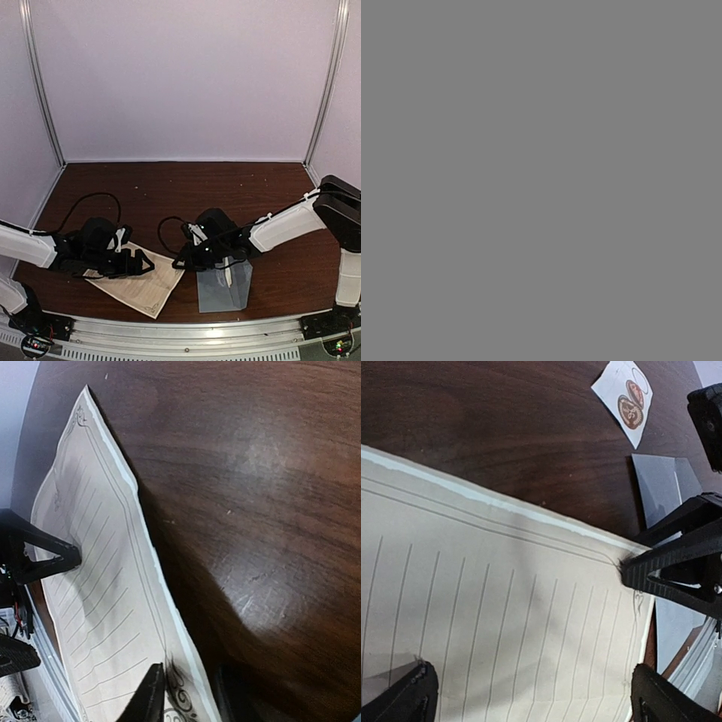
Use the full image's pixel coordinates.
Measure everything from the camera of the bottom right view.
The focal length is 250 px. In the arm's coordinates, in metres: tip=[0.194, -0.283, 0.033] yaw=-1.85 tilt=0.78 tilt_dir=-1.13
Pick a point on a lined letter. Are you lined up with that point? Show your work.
Lined letter: at (472, 609)
Spot straight below the gripper: (503, 662)
Error right in the picture ≈ -0.015 m
Error up in the picture ≈ 0.028 m
Picture right, in the arm's axes = (cos(yaw), sin(yaw)) = (cos(-1.85), sin(-1.85)) = (-0.276, -0.961)
Picture up, in the arm's axes = (-sin(yaw), cos(yaw)) = (0.961, -0.276)
Move = error right × picture right + error up × picture up = -0.015 × (-0.276, -0.961) + 0.028 × (0.961, -0.276) = (0.031, 0.007) m
Goal = tip + move = (0.194, -0.283) + (0.031, 0.007) = (0.225, -0.276) m
Distance to move = √(0.031² + 0.007²) = 0.032 m
Lined up (within 0.02 m)? 0.032 ≥ 0.02, so no
